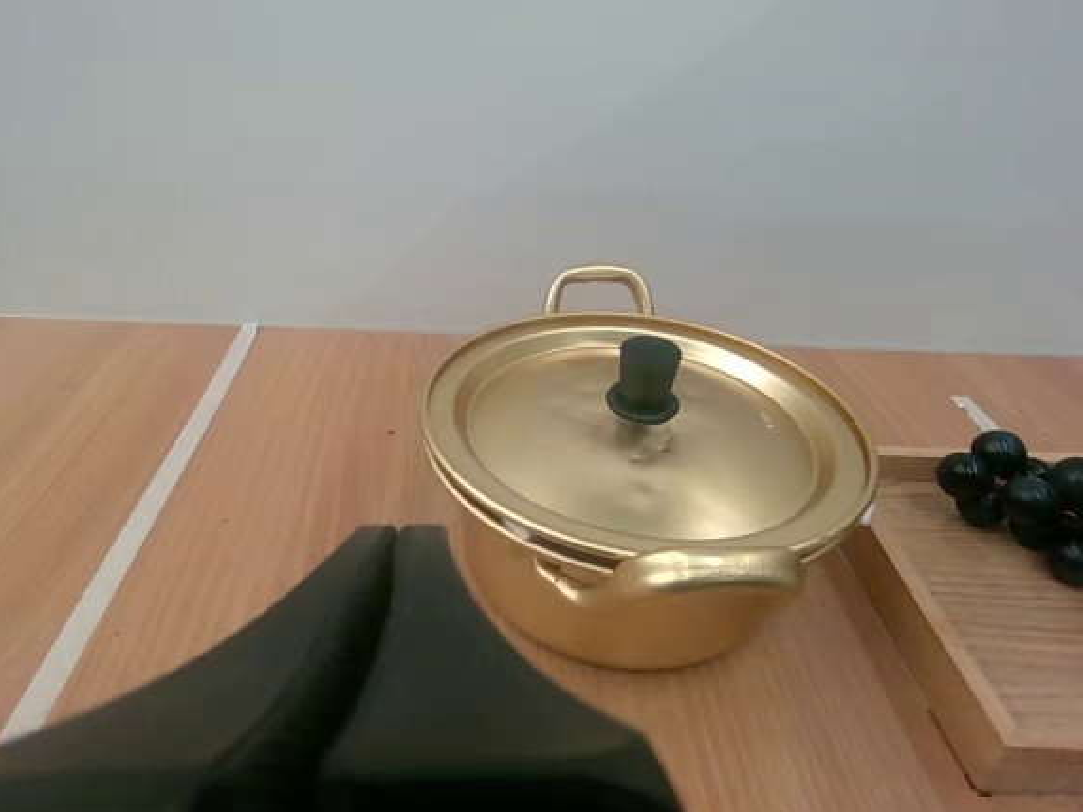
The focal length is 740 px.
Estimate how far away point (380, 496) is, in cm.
35.1
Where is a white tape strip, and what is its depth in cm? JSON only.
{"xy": [48, 683], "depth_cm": 25.7}
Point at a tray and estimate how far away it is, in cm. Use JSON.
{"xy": [983, 630], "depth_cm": 28.4}
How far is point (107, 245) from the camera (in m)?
0.467
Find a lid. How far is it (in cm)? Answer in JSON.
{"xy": [558, 422], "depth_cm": 28.1}
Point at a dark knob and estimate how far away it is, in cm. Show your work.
Pixel: (642, 395)
Opposite edges: (642, 421), (645, 336)
Size in the image = sqrt((645 - 642)^2 + (421 - 336)^2) = 85 px
Real size: about 3.2 cm
Depth = focal length * real size / size in the image = 740 * 3.2 / 85 = 27.9 cm
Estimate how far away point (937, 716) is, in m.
0.259
